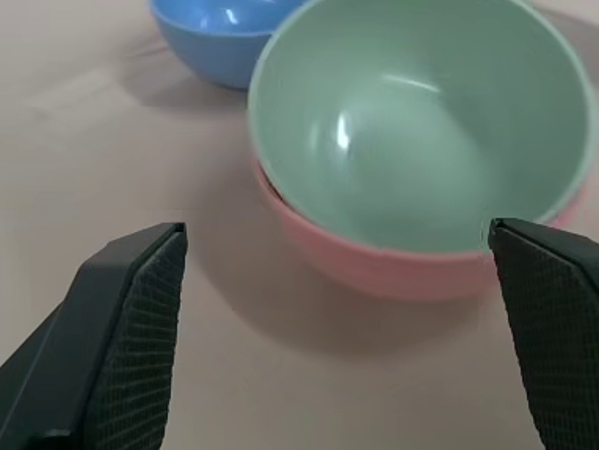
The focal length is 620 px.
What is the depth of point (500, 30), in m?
0.248
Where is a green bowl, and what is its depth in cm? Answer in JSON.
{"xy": [424, 110], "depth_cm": 26.8}
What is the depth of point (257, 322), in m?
0.235
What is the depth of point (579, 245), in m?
0.081
